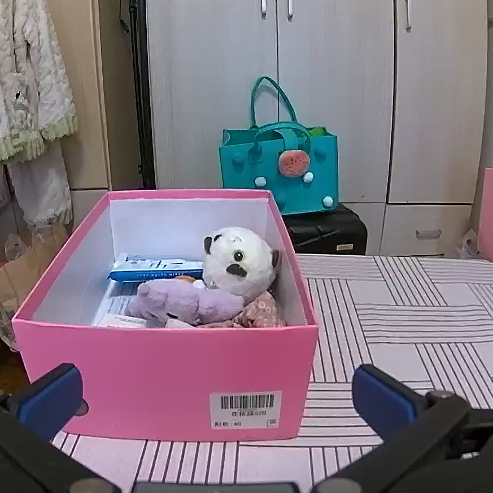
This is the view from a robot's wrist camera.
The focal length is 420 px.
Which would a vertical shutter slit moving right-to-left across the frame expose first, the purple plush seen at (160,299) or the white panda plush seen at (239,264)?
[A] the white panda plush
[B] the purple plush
A

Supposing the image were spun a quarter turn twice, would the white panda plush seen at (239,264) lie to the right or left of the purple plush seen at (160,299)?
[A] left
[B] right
A

